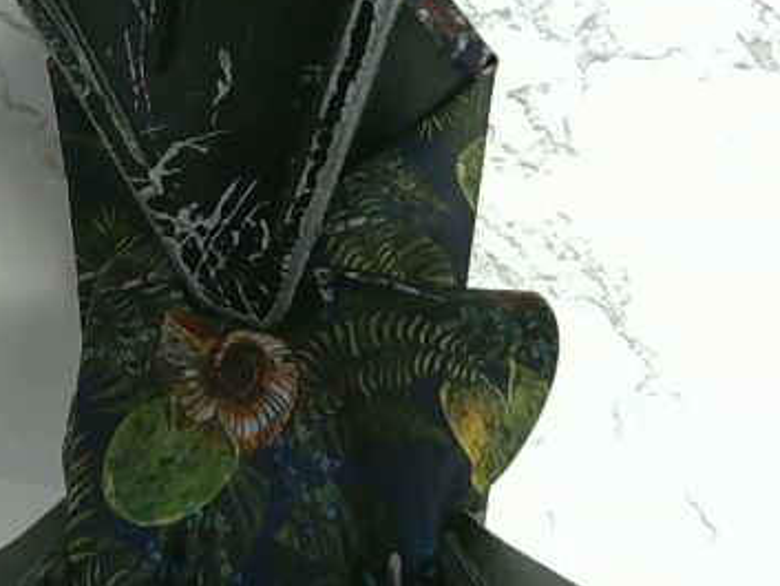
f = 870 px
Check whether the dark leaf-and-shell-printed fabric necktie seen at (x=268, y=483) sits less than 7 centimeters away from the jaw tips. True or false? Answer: true
